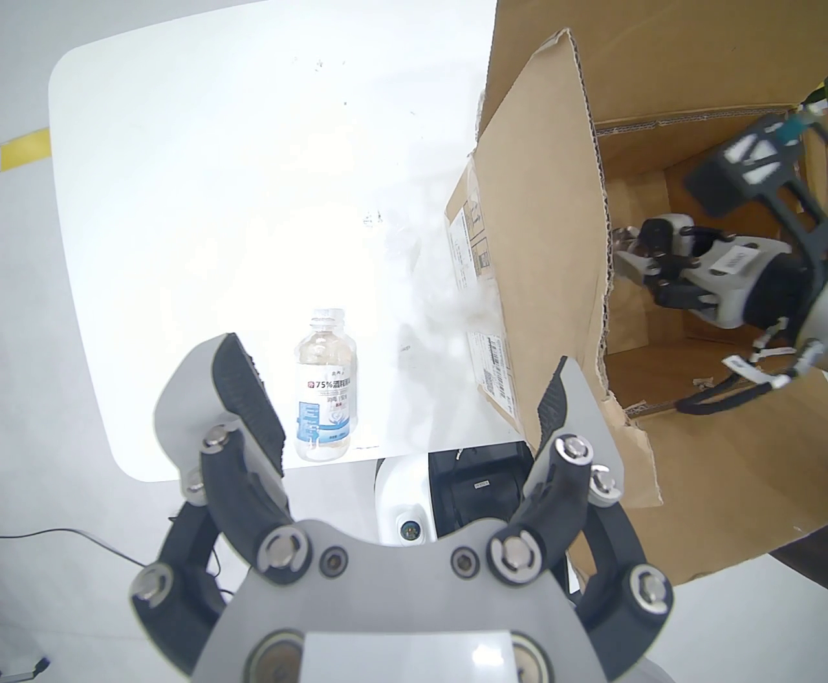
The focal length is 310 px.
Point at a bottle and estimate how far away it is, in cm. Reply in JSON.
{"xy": [323, 354], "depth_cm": 35.1}
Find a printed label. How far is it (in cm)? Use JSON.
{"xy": [323, 420], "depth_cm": 35.2}
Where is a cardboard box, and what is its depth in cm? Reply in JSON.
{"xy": [674, 79], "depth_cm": 18.3}
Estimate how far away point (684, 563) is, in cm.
19.2
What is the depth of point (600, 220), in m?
0.113
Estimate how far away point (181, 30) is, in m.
0.338
